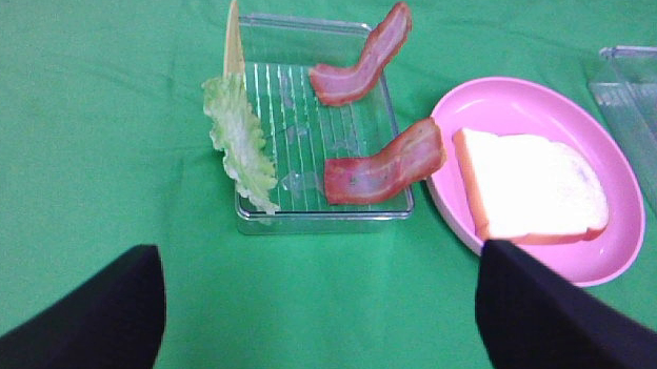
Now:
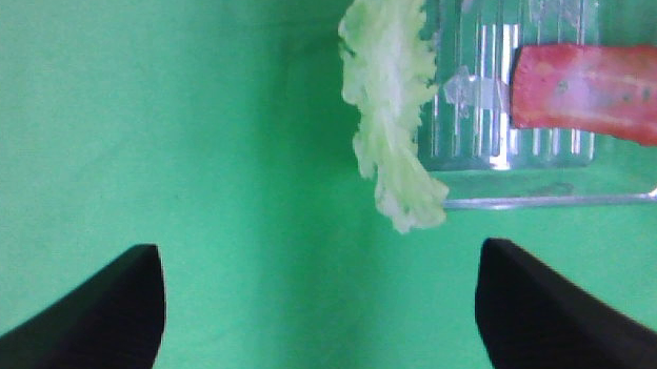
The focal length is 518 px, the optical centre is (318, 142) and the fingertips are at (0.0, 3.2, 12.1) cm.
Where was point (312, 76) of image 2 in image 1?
[199, 175]
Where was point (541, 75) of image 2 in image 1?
[339, 173]
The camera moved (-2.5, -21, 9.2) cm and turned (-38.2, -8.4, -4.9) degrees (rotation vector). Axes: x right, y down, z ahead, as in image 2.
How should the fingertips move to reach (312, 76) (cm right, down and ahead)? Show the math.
In image 1: (199, 175)
Lens distortion: small
Corrected for the turn = (199, 175) rotated by (38.2, 8.4, 4.9) degrees = (277, -221)
Disparity in y = -221 − 76 = -297 px
Pixels from centre = -221 − 142 = -363 px
Depth = (focal length × move down − pixels from centre × move ahead) / disparity = (518 × (-21) − (-363) × 9.2) / (-297) = (-10878 − (-3339.6)) / (-297) = -7538.4 / (-297) = 25.4 cm
Right of the camera = (x − centre x) × depth / focal length = (312 − 318) × 25.4 / 518 = -0.3 cm
Down from the camera = (y − centre y) × depth / focal length = (76 − 142) × 25.4 / 518 = -3.2 cm
Offset = (right, down, depth) − fingertips = (-0.3, -3.2, 25.4) − (0.0, 3.2, 12.1) = (-0.3, -6.4, 13.3) cm
Between the fingers? no
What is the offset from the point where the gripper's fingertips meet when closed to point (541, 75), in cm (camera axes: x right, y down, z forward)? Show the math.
In image 1: (339, 173)
Lens distortion: small
Corrected for the turn = (339, 173) rotated by (38.2, 8.4, 4.9) degrees = (447, -215)
Disparity in y = -215 − 75 = -290 px
Pixels from centre = -215 − 142 = -357 px
Depth = (focal length × move down − pixels from centre × move ahead) / disparity = (518 × (-21) − (-357) × 9.2) / (-290) = (-10878 − (-3284.4)) / (-290) = -7593.6 / (-290) = 26.2 cm
Right of the camera = (x − centre x) × depth / focal length = (541 − 318) × 26.2 / 518 = 11.3 cm
Down from the camera = (y − centre y) × depth / focal length = (75 − 142) × 26.2 / 518 = -3.4 cm
Offset = (right, down, depth) − fingertips = (11.3, -3.4, 26.2) − (0.0, 3.2, 12.1) = (11.3, -6.6, 14.1) cm
Between the fingers? no
